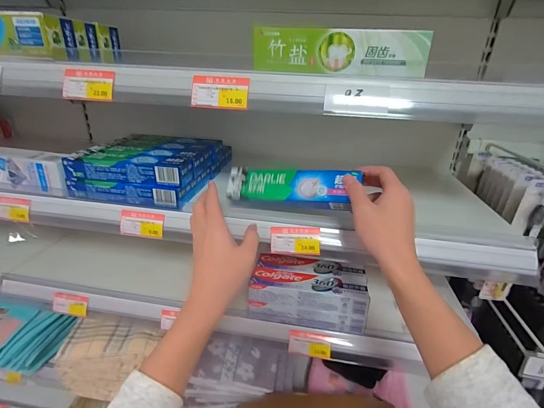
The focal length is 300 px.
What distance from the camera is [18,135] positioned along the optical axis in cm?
80.1

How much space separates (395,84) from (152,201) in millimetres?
368

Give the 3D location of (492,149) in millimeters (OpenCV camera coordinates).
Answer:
(456, -113, 602)

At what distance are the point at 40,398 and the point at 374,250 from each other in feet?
3.849

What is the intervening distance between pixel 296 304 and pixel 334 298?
0.209 feet

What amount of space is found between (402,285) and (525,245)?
0.828 ft

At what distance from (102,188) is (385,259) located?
0.415m

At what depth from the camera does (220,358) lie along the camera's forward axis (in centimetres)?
59.9

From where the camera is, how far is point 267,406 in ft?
1.722

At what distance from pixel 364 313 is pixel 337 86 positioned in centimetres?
35.1

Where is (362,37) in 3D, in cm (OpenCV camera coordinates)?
(10.5, -19.3, 33.3)

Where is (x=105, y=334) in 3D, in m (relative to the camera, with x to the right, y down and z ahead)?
(-0.329, 0.257, 0.603)

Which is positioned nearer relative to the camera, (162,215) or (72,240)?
(162,215)

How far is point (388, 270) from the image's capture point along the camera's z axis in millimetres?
300

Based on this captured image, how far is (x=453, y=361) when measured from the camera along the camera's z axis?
26.1 centimetres

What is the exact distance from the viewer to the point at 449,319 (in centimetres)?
26.8

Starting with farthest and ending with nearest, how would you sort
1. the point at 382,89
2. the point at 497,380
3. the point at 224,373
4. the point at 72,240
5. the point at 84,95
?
the point at 72,240
the point at 224,373
the point at 84,95
the point at 382,89
the point at 497,380

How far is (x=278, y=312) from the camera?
509mm

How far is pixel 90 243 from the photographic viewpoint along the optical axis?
799mm

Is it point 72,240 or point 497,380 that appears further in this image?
point 72,240

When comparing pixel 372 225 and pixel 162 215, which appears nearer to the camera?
pixel 372 225

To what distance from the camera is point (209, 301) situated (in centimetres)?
31.3

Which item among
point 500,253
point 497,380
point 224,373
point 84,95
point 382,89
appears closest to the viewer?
point 497,380
